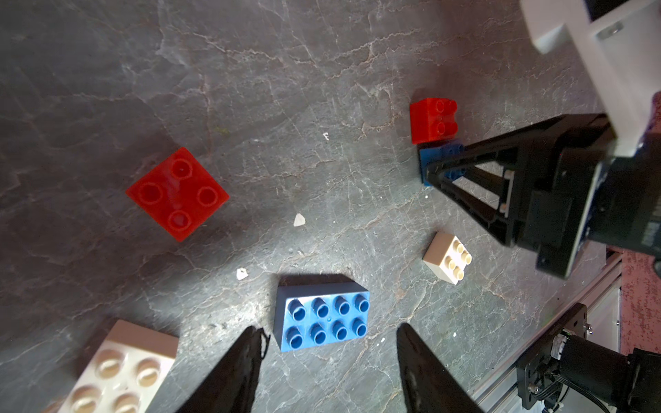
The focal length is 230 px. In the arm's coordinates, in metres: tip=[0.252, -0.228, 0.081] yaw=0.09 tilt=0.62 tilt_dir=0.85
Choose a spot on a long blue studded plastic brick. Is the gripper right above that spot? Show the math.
Long blue studded plastic brick: at (320, 311)
Where the gripper would land: (281, 280)
Error right in the image ≈ 0.021 m
Error up in the image ≈ -0.017 m
Image right, in the arm's axes = (cos(yaw), sin(yaw)) = (cos(0.09), sin(0.09)) = (0.996, 0.090)
Image up, in the arm's axes = (-sin(yaw), cos(yaw)) = (-0.090, 0.996)
Move = error right × image right + error up × image up = 0.021 × (0.996, 0.090) + (-0.017) × (-0.090, 0.996) = (0.022, -0.015) m
New position = tip + move = (0.252, -0.228) + (0.022, -0.015) = (0.274, -0.243) m
Length of the move = √(0.022² + (-0.015)²) = 0.027 m
Lined up (within 0.02 m)? 0.027 ≥ 0.02, so no
